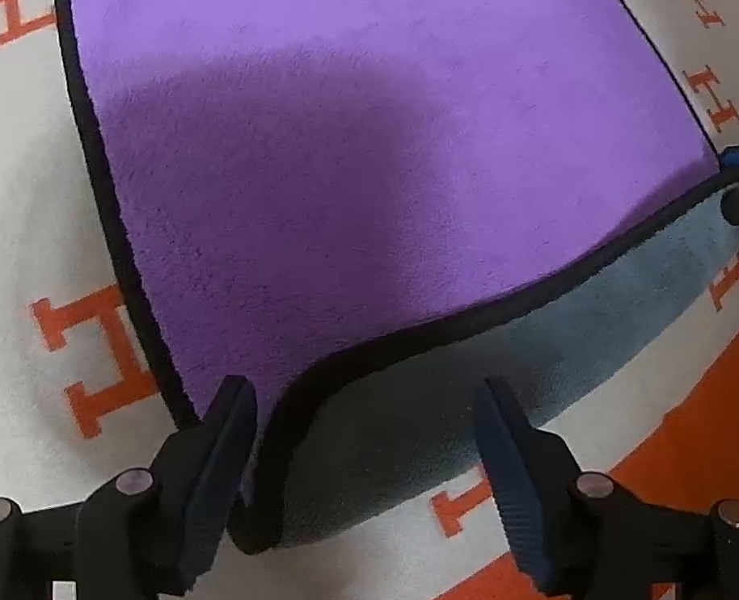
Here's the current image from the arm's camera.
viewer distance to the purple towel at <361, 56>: 17 cm
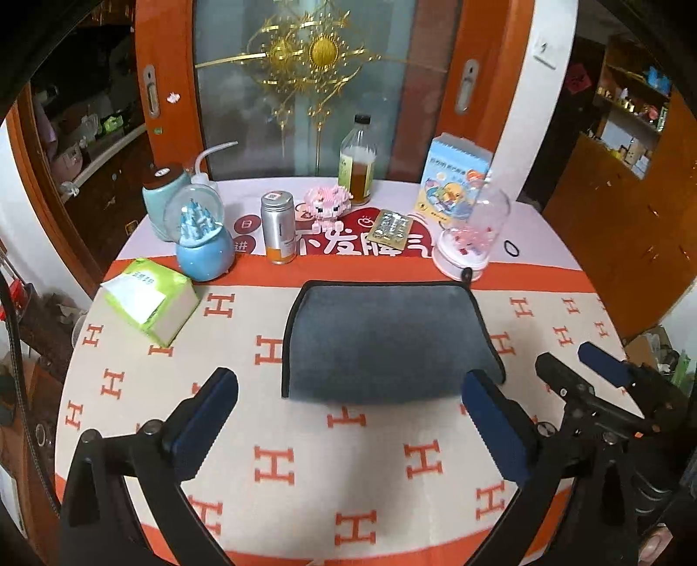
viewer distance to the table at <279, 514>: 21 cm
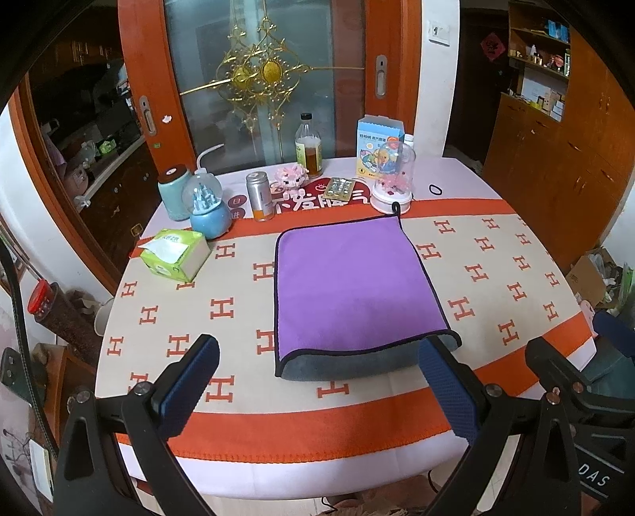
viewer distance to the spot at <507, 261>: 46 cm
